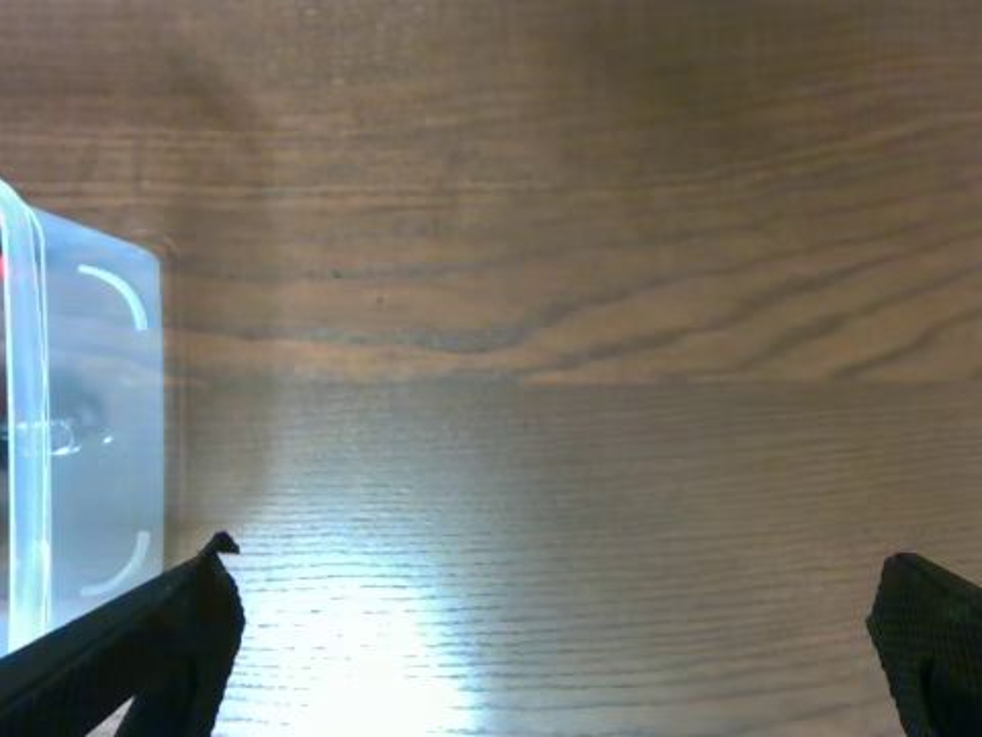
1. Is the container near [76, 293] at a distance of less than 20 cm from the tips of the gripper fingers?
No
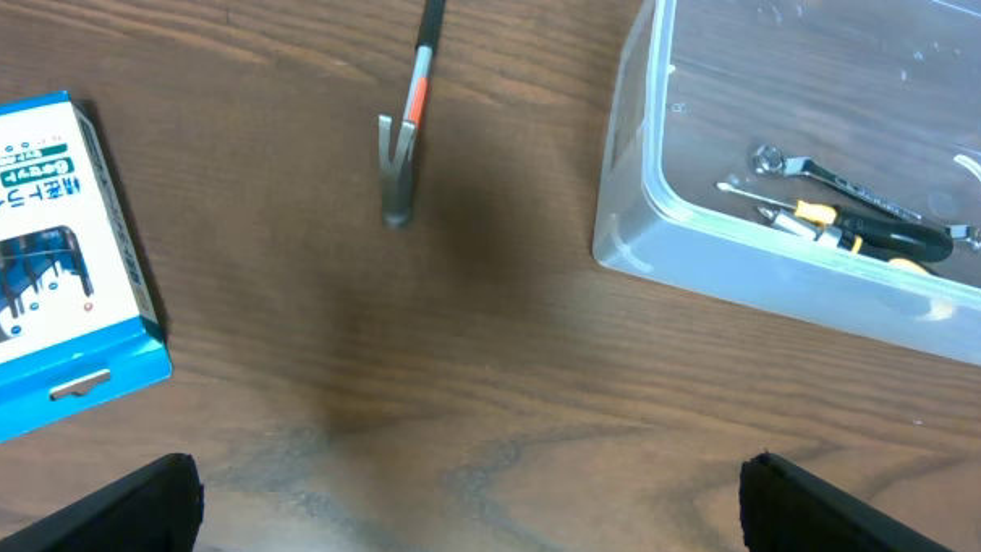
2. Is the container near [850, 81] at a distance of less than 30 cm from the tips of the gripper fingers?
No
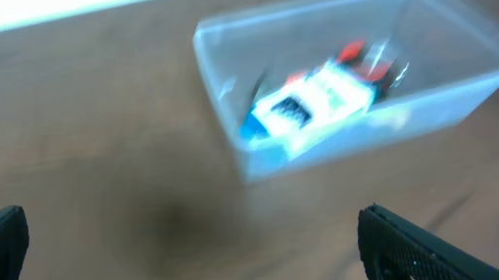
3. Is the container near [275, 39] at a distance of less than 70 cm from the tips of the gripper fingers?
Yes
